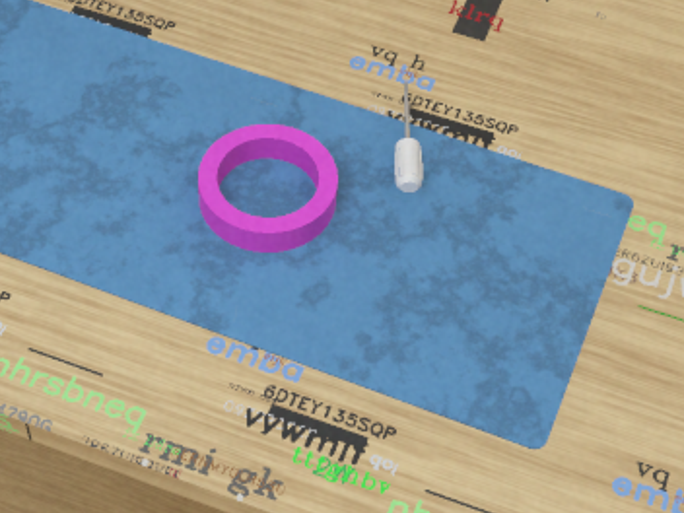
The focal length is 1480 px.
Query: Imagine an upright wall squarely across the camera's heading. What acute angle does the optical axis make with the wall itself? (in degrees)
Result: 36°
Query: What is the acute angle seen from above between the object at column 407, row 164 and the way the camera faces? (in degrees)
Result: 4°
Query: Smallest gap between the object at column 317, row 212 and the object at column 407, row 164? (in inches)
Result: 1.8 inches
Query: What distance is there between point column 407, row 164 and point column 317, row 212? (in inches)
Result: 3.4 inches
